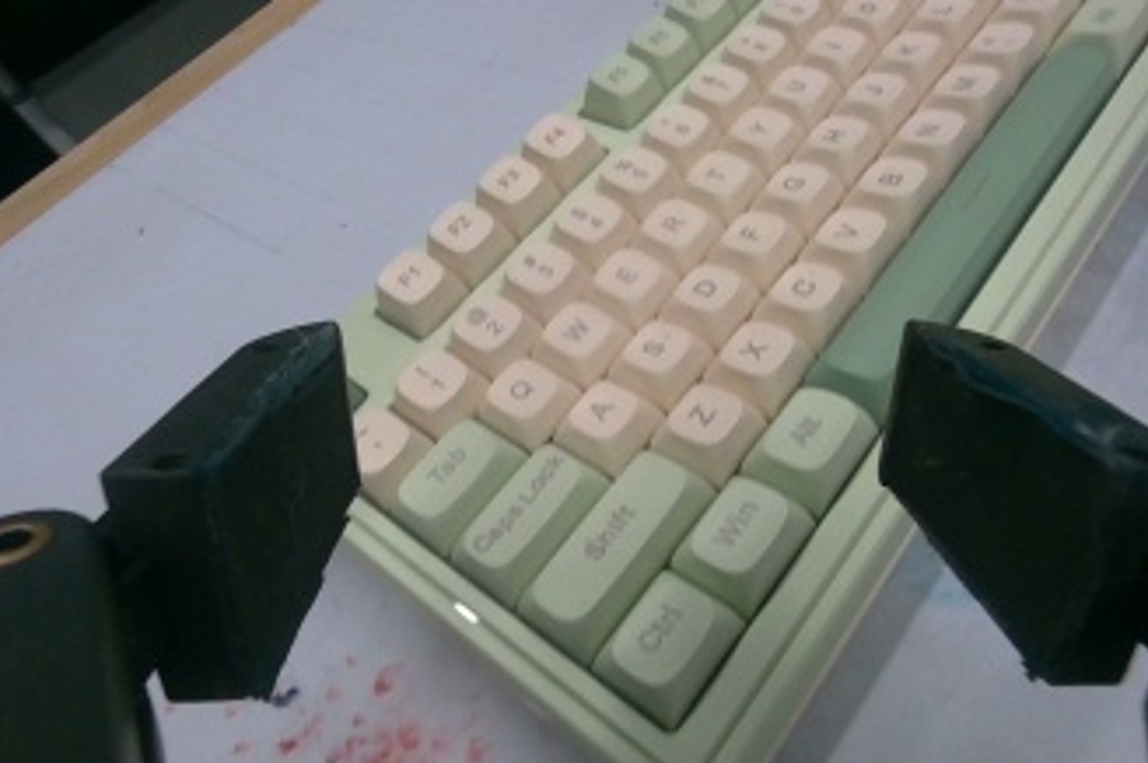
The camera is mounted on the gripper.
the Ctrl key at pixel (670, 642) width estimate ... 1.6 centimetres
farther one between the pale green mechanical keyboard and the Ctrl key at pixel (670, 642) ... The pale green mechanical keyboard
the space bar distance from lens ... 15.6 centimetres
